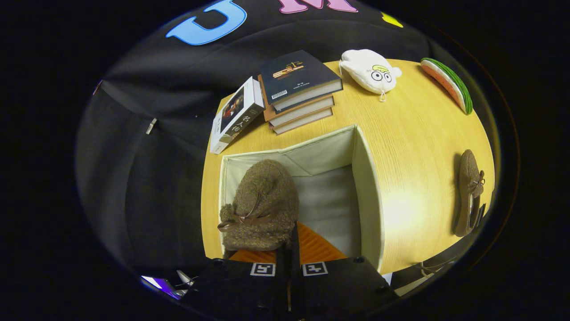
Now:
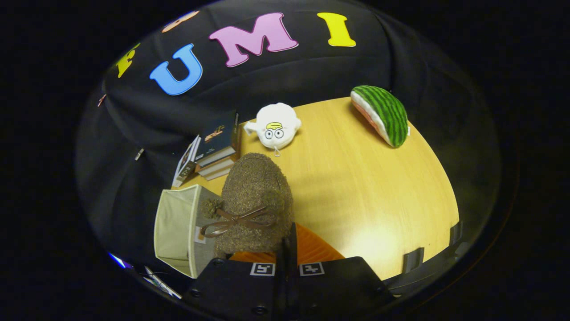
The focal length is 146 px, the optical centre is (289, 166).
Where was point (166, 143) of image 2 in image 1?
[187, 105]
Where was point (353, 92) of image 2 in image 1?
[431, 62]
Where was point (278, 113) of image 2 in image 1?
[372, 59]
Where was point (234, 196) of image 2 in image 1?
moved
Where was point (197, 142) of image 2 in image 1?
[254, 84]
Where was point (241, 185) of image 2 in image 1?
moved
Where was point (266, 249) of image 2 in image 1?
on the gripper
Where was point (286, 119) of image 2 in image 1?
[386, 65]
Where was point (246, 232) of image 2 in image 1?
on the gripper
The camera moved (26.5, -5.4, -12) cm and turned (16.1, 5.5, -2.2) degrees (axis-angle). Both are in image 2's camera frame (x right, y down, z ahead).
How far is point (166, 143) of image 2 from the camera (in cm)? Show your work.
Same point in image 1: (187, 105)
Lens distortion: too large to triangulate
Depth by eye ≈ 77.3 cm
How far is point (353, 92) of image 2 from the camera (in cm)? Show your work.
Same point in image 1: (431, 62)
Lens distortion: too large to triangulate
Depth by eye ≈ 38.7 cm
